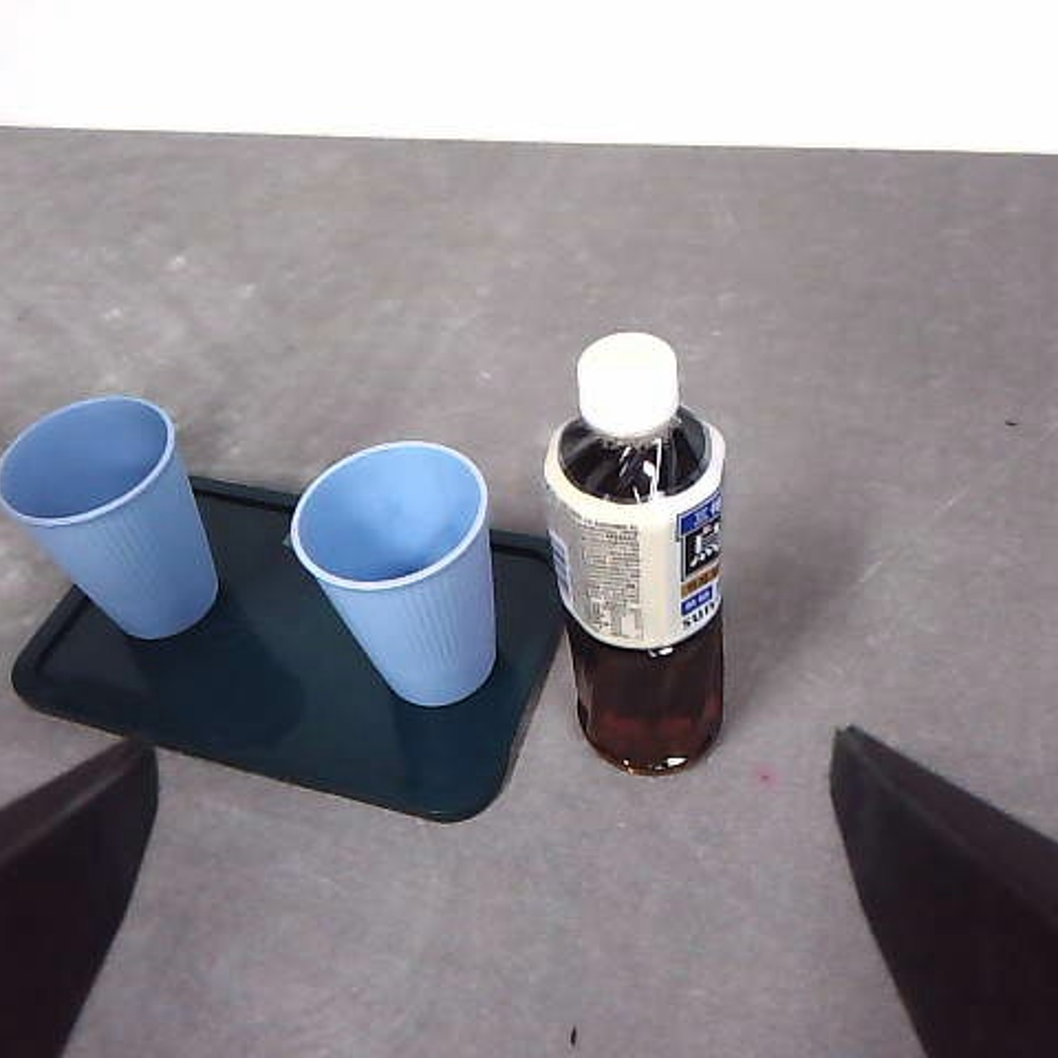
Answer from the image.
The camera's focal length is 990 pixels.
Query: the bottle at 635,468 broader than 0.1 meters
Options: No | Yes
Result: No
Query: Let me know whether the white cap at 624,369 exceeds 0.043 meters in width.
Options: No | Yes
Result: No
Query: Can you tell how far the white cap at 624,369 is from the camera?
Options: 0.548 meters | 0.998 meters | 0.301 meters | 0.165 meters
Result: 0.301 meters
